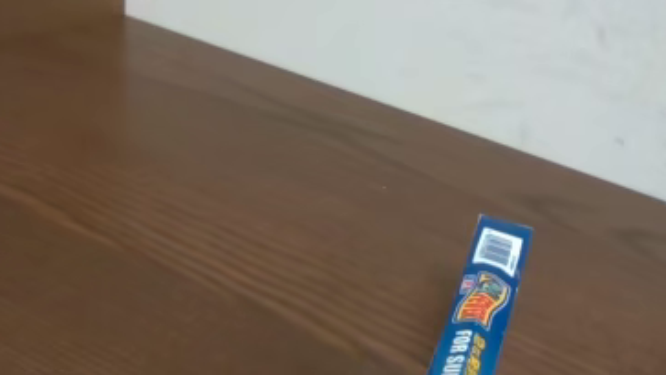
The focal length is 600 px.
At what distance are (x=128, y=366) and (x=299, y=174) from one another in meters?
0.230

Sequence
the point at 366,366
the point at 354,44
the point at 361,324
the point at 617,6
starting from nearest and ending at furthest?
the point at 366,366
the point at 361,324
the point at 617,6
the point at 354,44

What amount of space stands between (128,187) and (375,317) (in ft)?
0.673

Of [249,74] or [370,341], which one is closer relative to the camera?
[370,341]

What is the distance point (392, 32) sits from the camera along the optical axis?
62.6cm

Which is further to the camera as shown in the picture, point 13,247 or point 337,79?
point 337,79

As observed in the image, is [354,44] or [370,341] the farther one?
[354,44]

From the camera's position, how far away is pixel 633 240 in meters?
0.492

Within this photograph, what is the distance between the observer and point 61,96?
54.3 cm

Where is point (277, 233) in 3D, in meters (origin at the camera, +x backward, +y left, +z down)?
(-0.418, 0.038, 0.032)

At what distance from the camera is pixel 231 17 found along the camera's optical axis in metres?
0.705

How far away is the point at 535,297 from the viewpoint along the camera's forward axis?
40.2 cm

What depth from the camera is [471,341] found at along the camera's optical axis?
199 millimetres

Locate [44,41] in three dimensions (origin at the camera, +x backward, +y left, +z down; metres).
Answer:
(-0.645, 0.299, -0.152)

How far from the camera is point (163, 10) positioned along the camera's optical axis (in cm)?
74.2

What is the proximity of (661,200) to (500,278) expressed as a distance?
0.426 m

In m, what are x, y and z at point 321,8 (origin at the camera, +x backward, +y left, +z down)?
(-0.651, 0.011, -0.193)

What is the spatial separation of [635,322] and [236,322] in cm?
27.1

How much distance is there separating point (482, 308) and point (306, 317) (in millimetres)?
155

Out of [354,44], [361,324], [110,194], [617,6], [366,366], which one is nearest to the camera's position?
[366,366]

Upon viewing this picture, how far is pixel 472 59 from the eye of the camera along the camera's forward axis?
1.966ft

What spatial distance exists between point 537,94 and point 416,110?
13.1 centimetres

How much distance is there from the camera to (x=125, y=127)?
0.514 m
